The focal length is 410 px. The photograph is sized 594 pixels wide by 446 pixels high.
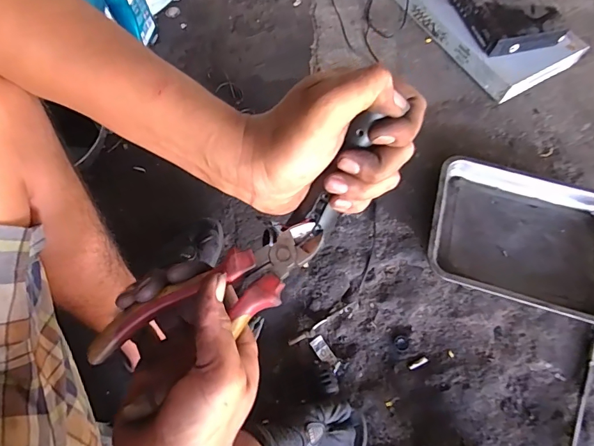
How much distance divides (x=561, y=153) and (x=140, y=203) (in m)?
0.91

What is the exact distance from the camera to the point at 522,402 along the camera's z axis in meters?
0.70

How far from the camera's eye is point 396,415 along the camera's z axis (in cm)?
68.8

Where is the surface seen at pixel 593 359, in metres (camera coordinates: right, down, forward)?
(0.500, 0.230, 0.713)

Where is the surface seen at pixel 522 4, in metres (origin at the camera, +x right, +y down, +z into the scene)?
(0.505, -0.490, 0.897)

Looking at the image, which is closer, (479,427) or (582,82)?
(479,427)

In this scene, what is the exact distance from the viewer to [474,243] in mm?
804

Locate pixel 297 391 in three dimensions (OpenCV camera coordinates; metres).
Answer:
(0.000, 0.282, 0.702)

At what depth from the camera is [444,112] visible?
0.93m

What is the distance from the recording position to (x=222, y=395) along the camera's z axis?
0.24 metres

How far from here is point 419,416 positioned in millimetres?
688

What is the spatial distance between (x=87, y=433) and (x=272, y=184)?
0.31 meters

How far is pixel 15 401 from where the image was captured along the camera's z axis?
0.33 metres

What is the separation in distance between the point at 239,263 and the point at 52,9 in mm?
206

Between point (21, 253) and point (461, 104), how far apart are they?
36.17 inches

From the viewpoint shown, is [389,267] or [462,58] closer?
[389,267]

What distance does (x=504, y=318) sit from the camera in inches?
29.53

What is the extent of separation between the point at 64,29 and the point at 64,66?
2.3 centimetres

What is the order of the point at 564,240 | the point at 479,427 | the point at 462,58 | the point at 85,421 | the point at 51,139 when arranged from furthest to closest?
the point at 462,58, the point at 564,240, the point at 479,427, the point at 85,421, the point at 51,139

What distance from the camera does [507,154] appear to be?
89.3 centimetres

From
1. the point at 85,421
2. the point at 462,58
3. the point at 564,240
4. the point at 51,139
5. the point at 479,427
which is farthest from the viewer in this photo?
the point at 462,58

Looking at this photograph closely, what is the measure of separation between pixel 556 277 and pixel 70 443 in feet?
2.64

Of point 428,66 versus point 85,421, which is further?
point 428,66
